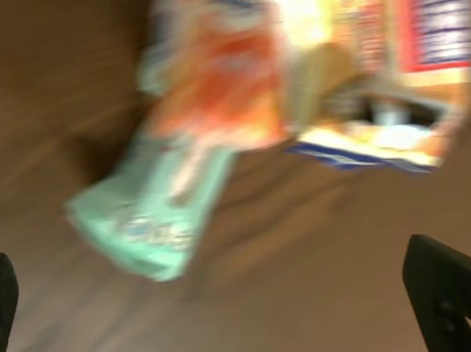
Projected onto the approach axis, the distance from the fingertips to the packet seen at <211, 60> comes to 0.077 metres.
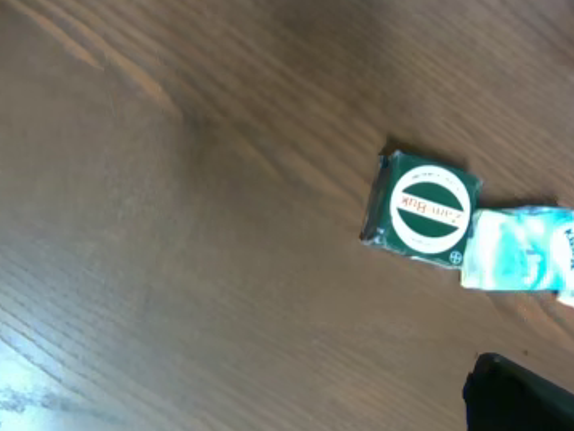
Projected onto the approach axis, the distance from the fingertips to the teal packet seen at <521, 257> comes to 0.212 metres.
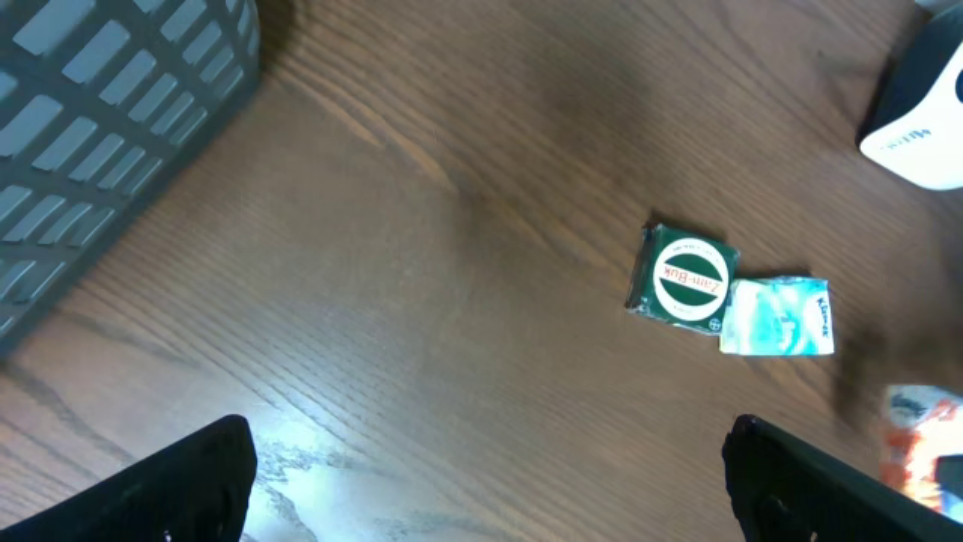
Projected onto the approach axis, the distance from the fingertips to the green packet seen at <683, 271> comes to 0.227 metres.
